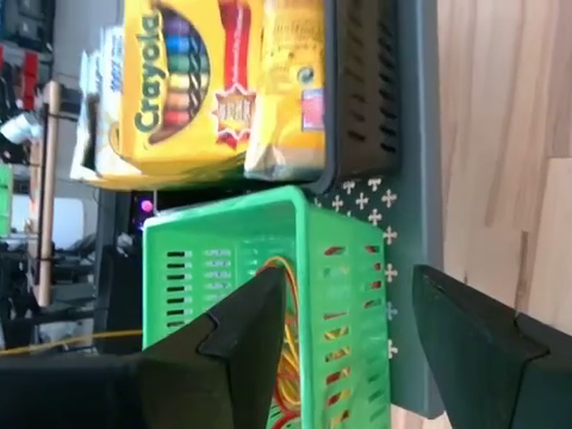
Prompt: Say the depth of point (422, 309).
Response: approximately 9.5 cm

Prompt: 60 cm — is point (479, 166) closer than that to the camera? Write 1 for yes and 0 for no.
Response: 1

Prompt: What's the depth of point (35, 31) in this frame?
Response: approximately 294.4 cm

